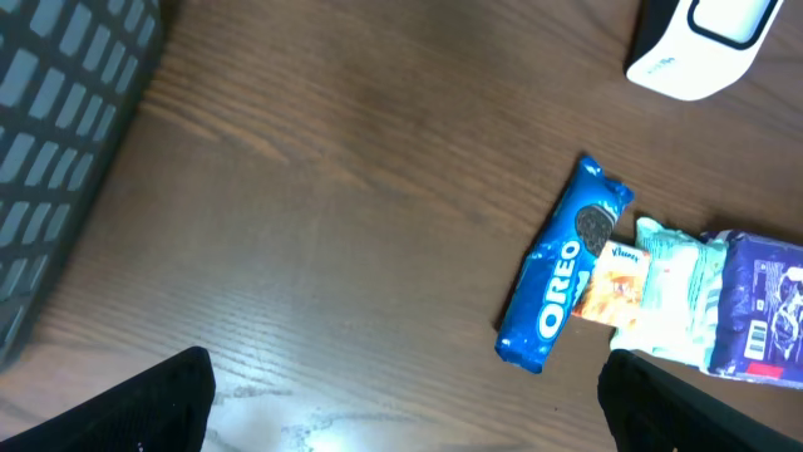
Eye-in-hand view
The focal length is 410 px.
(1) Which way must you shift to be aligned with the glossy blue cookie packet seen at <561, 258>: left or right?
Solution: Right
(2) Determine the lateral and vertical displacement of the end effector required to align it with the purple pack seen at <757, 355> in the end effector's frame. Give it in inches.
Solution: Right 12.0 inches; down 7.1 inches
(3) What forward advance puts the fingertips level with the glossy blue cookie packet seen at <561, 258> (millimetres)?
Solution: 233 millimetres
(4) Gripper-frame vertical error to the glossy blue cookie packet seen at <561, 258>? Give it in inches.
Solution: Down 4.2 inches
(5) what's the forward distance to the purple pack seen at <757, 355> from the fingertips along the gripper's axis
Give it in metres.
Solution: 0.193 metres
